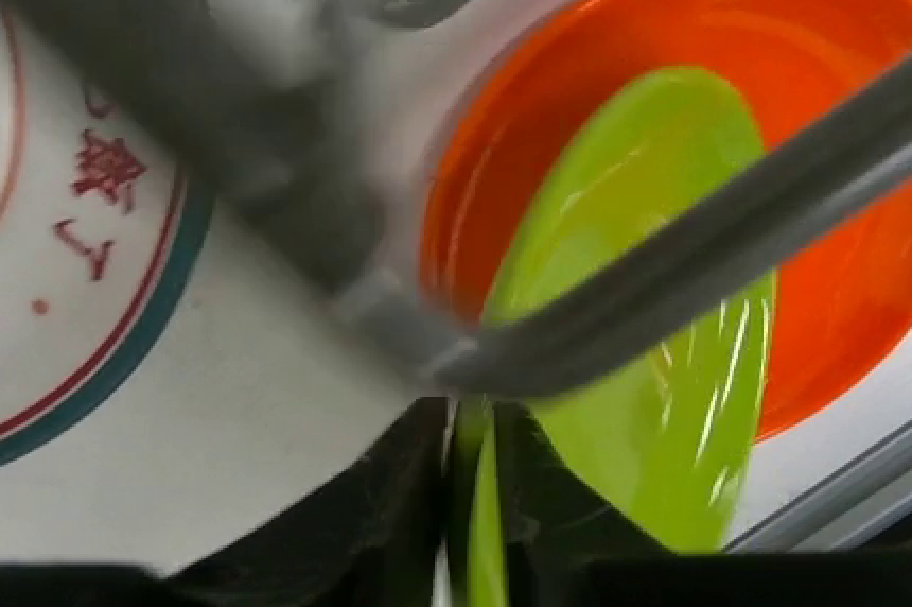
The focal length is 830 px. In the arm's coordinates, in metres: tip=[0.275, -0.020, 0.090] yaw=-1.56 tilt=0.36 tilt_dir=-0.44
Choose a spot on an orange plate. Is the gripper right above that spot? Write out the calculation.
Orange plate: at (800, 24)
Spot straight below the gripper: (465, 418)
Offset right in the picture ≈ 0.093 m
Offset up in the picture ≈ 0.049 m
Picture right, in the arm's axes = (cos(yaw), sin(yaw)) = (cos(-1.56), sin(-1.56)) = (0.011, -1.000)
Picture up, in the arm's axes = (-sin(yaw), cos(yaw)) = (1.000, 0.011)
Move = offset right × picture right + offset up × picture up = 0.093 × (0.011, -1.000) + 0.049 × (1.000, 0.011) = (0.050, -0.092) m
Goal = tip + move = (0.275, -0.020) + (0.050, -0.092) = (0.325, -0.112) m
Distance to move = √(0.050² + (-0.092)²) = 0.105 m
Lined up (within 0.02 m)? 0.105 ≥ 0.02, so no
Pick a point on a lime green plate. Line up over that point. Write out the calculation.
Lime green plate: at (658, 434)
Spot straight below the gripper: (465, 418)
Offset right in the picture ≈ 0.050 m
Offset up in the picture ≈ -0.036 m
Picture right, in the arm's axes = (cos(yaw), sin(yaw)) = (cos(-1.56), sin(-1.56)) = (0.011, -1.000)
Picture up, in the arm's axes = (-sin(yaw), cos(yaw)) = (1.000, 0.011)
Move = offset right × picture right + offset up × picture up = 0.050 × (0.011, -1.000) + (-0.036) × (1.000, 0.011) = (-0.035, -0.050) m
Goal = tip + move = (0.275, -0.020) + (-0.035, -0.050) = (0.240, -0.070) m
Distance to move = √((-0.035)² + (-0.050)²) = 0.061 m
Lined up before moving (within 0.02 m)? 0.061 ≥ 0.02, so no
